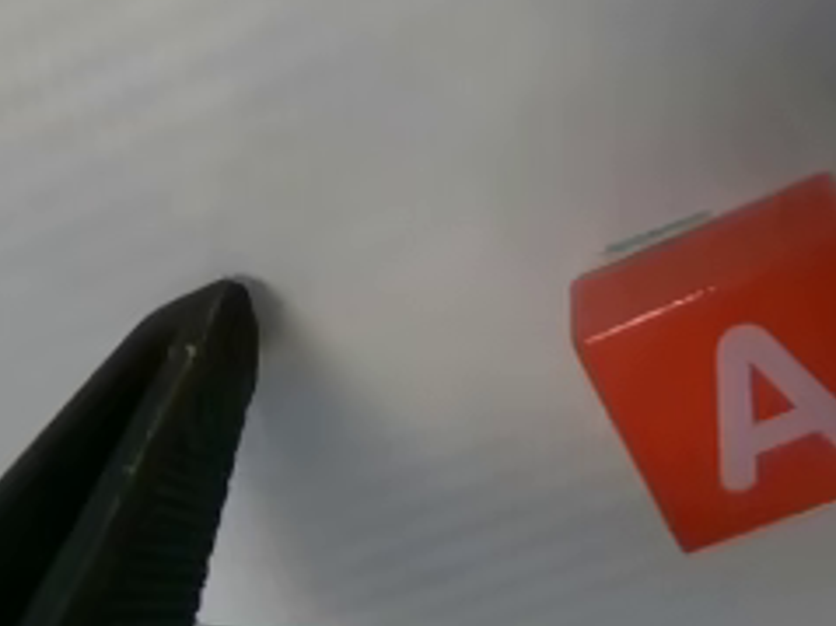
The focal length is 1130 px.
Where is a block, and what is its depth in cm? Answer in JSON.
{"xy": [739, 344], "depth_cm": 10.9}
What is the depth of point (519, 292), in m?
0.12
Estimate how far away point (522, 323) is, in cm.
12.5
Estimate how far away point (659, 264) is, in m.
0.12
